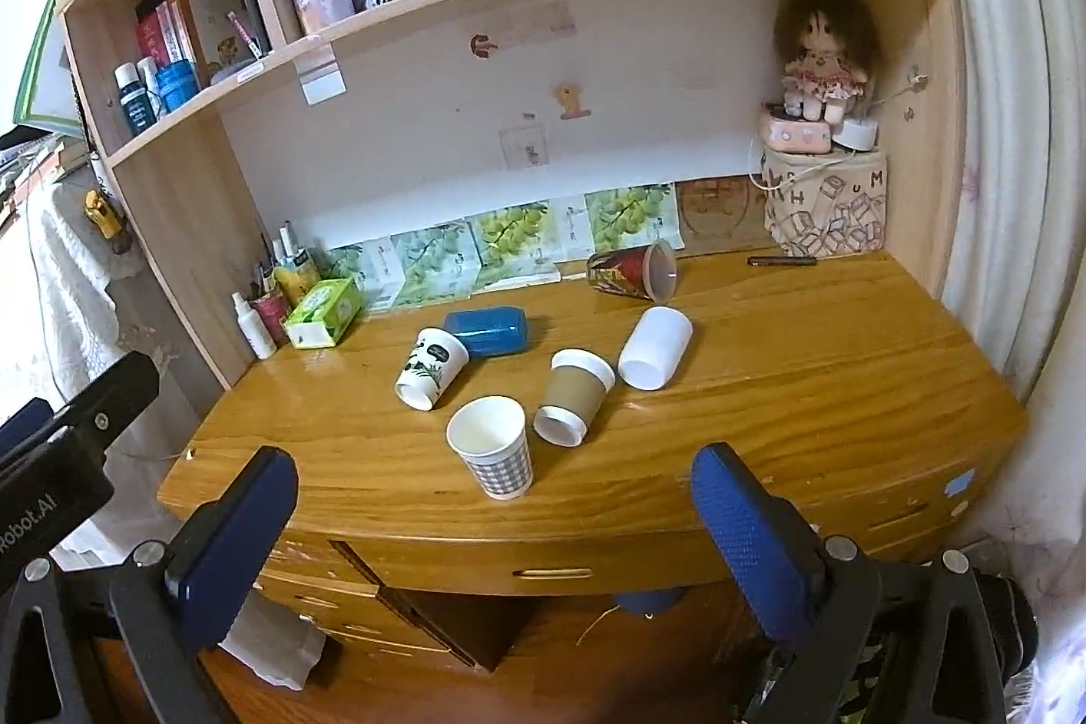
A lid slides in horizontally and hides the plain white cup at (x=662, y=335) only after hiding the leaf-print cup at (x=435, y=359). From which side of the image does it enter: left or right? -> Left
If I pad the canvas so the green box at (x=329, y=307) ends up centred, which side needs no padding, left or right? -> Right
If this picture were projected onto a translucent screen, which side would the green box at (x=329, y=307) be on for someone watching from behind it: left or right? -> Right
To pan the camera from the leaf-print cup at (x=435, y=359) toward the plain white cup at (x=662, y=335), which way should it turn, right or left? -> Right
